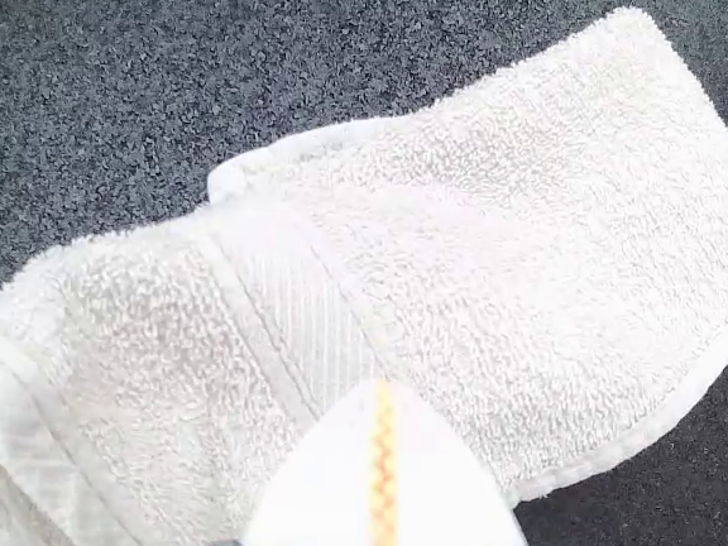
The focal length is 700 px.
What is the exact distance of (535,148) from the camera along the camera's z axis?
0.490 feet

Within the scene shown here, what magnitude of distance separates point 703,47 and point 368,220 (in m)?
0.195

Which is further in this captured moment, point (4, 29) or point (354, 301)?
point (4, 29)

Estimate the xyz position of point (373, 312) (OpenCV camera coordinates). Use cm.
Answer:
(0.2, 0.7, 13.1)

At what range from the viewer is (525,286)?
0.140 m

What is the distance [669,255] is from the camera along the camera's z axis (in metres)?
0.152

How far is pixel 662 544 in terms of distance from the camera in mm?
200

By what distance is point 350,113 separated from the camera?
0.215 m

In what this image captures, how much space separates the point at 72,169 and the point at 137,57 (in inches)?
1.71

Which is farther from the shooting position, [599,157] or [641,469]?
[641,469]

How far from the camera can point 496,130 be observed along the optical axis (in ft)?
0.486

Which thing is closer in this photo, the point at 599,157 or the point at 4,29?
the point at 599,157

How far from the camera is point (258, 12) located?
0.219 m

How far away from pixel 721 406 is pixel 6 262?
24.4cm

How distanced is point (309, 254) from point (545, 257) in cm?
5.0

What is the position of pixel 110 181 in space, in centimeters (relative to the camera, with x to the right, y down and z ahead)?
(-7.8, -2.8, 19.9)

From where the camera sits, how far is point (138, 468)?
119mm

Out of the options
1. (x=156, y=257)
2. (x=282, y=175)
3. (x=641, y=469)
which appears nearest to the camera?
(x=156, y=257)

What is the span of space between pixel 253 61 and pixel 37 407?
0.143 meters

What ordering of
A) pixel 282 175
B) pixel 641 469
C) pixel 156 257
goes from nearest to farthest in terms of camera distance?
1. pixel 156 257
2. pixel 282 175
3. pixel 641 469

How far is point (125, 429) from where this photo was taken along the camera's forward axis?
0.119 m

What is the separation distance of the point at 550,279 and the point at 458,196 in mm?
26

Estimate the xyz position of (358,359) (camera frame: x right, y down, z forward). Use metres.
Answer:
(-0.001, 0.016, 0.127)
